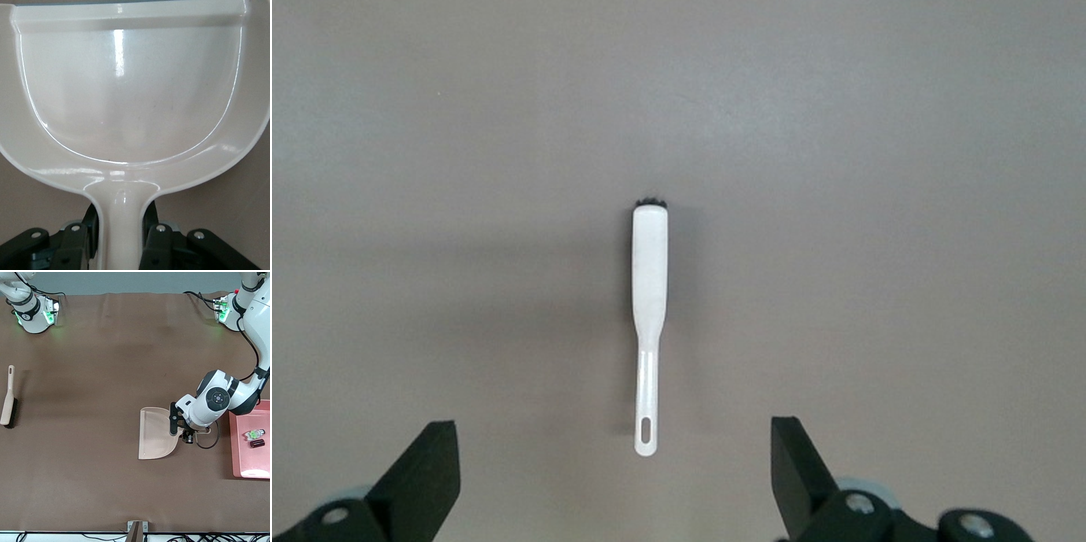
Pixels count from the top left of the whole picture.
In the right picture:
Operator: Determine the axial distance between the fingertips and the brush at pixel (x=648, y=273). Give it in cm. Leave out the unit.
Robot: 43.5
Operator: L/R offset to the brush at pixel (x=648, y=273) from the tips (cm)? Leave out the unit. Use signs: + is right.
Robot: +1.3
